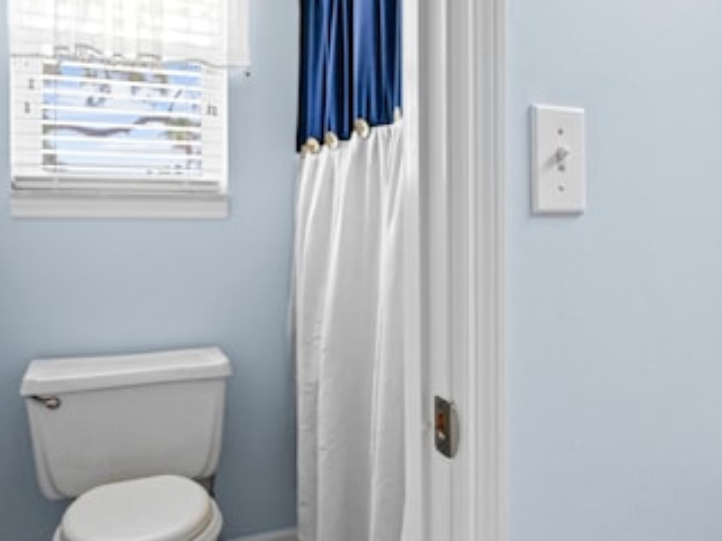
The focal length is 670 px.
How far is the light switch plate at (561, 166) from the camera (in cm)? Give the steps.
Edges: (558, 105), (559, 215)
Real size ≈ 13.4 cm
Size in the image = √((559 − 558)² + (215 − 105)²) = 110 px
Depth = focal length × real size ÷ size in the image = 670 × 13.4 ÷ 110 = 81.6 cm
